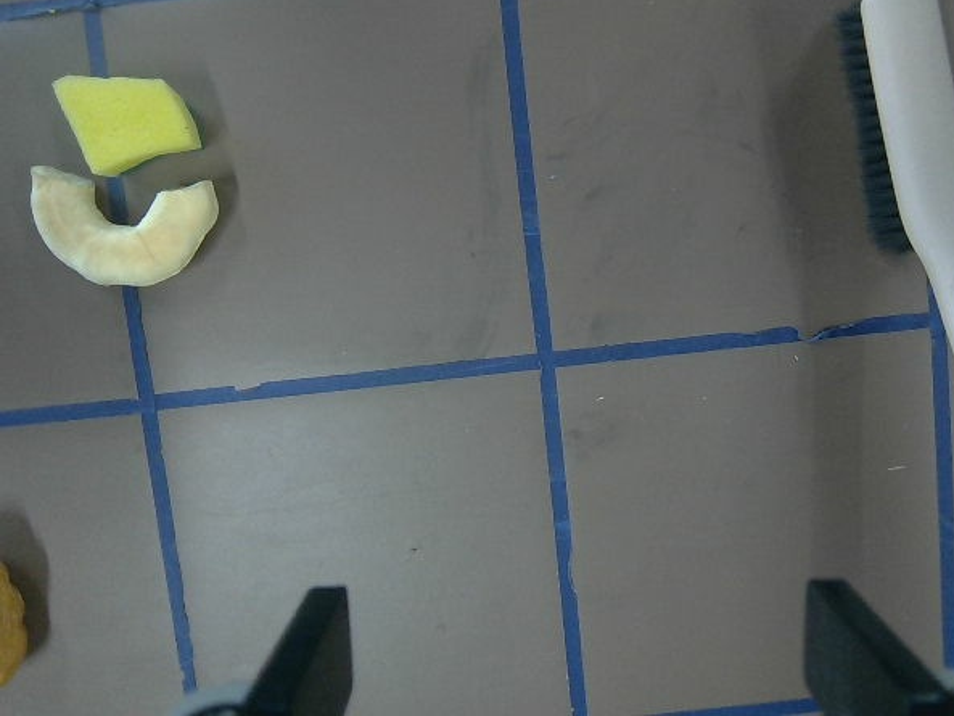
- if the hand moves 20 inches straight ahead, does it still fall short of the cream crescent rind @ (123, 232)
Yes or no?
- No
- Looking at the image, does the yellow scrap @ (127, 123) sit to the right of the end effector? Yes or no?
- No
